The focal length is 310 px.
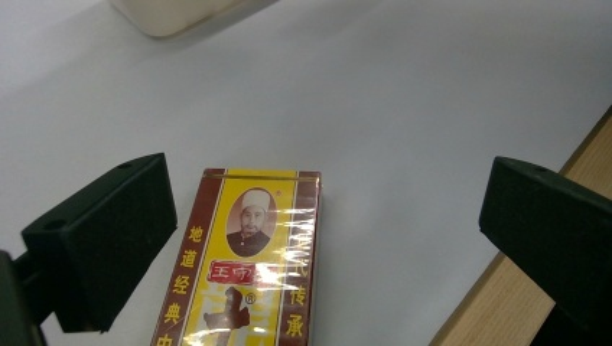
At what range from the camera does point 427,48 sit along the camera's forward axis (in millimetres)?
230

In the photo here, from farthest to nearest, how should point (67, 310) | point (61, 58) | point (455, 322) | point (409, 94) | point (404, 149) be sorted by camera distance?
point (61, 58) → point (409, 94) → point (404, 149) → point (455, 322) → point (67, 310)

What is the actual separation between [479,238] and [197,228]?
0.437 ft

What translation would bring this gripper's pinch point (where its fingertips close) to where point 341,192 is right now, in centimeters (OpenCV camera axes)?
(0.9, 0.9, 5.9)

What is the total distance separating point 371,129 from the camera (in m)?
0.193

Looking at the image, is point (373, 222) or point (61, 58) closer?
point (373, 222)

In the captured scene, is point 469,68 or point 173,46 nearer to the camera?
point 469,68

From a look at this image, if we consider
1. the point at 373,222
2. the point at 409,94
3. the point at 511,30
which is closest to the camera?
the point at 373,222

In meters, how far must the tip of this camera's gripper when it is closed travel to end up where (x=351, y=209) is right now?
0.057

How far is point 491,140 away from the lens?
18.1cm

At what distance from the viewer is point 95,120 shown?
217 mm

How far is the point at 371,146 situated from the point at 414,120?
3.4 centimetres

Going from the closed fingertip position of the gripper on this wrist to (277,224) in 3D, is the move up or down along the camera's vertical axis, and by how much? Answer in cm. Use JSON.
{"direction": "down", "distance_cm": 2.0}

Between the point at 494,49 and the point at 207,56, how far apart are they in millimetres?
215

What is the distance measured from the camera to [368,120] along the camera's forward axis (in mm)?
197

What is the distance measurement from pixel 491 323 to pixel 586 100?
158 millimetres

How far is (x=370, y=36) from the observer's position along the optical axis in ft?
0.796

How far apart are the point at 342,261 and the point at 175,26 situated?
0.757ft

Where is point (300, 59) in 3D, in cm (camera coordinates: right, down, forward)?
(-0.4, -8.5, 23.5)

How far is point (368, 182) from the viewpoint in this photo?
17.3cm

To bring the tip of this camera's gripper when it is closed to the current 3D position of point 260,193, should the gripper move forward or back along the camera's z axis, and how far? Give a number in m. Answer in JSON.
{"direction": "forward", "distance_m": 0.034}

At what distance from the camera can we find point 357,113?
201 mm

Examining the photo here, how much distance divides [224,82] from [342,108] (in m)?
0.090

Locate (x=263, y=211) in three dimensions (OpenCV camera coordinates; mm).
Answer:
(-19, 17, 141)

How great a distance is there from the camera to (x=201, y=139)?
0.200m

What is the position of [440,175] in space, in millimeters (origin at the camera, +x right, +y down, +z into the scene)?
(74, 1, 172)

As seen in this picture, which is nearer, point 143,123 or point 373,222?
point 373,222
